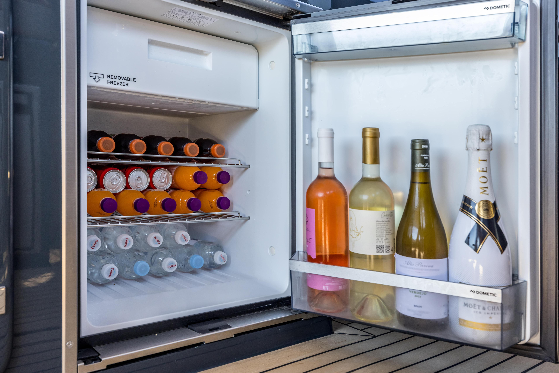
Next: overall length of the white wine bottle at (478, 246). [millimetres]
336 mm

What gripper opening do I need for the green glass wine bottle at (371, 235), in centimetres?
7.4 cm

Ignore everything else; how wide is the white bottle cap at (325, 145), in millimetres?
27 mm

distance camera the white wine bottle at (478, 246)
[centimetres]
93.2 cm

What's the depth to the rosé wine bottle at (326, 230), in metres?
1.082 m

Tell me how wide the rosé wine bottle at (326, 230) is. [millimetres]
72 mm

